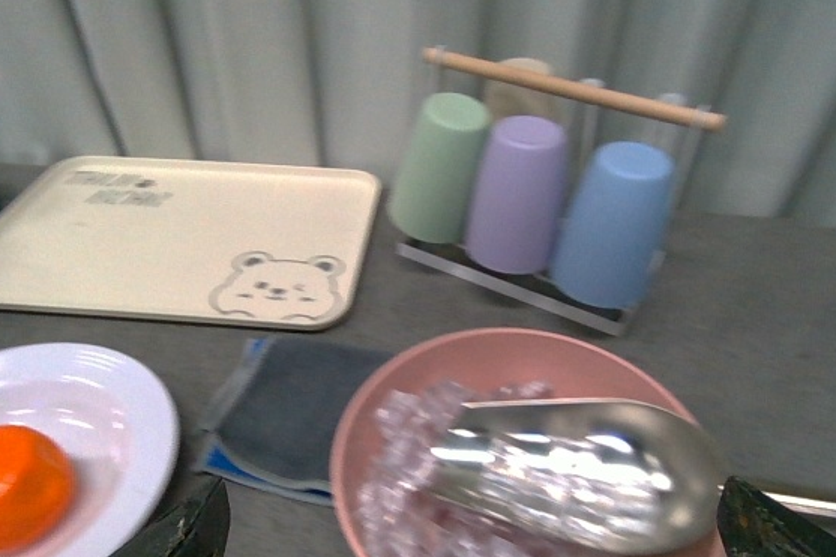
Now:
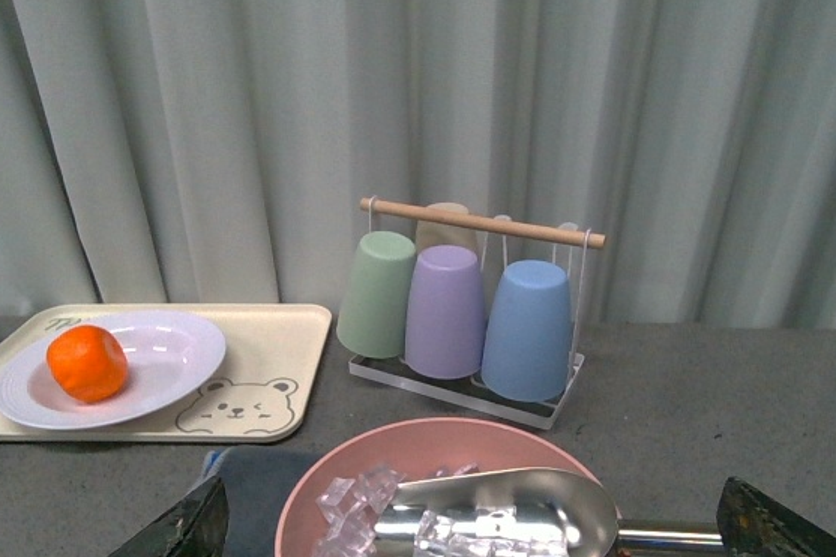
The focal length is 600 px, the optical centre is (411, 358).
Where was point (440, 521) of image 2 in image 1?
[510, 452]
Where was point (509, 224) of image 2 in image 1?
[602, 92]
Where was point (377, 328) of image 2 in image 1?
[437, 209]
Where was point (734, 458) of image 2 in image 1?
[819, 383]
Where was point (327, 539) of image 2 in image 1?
[384, 459]
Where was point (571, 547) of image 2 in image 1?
[658, 494]
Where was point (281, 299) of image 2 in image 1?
[323, 162]
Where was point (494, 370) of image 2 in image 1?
[566, 266]
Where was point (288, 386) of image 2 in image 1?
[333, 266]
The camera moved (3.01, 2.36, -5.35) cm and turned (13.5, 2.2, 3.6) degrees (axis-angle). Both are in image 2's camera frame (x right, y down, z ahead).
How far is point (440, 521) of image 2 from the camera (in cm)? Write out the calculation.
Same point in image 1: (510, 452)
Lens distortion: small
Without the rotation = (510, 452) rotated by (-13.5, -2.2, -3.6) degrees = (503, 598)
Shift in y = 598 - 521 = 77 px
Pixels from centre = 598 - 358 = 240 px
Depth = (focal length * move down - pixels from centre * move ahead) / shift = (600 * 2.36 - 240 * (-5.35)) / 77 = (1416 - (-1284)) / 77 = 2700 / 77 = 35.1 cm
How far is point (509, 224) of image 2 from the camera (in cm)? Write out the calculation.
Same point in image 1: (602, 92)
Lens distortion: small
Without the rotation = (602, 92) rotated by (-13.5, -2.2, -3.6) degrees = (553, 240)
Shift in x = 553 - 509 = 44 px
Pixels from centre = 553 - 411 = 142 px
Depth = (focal length * move right - pixels from centre * move ahead) / shift = (600 * 3.01 - 142 * (-5.35)) / 44 = (1806 - (-759.7)) / 44 = 2565.7 / 44 = 58.3 cm
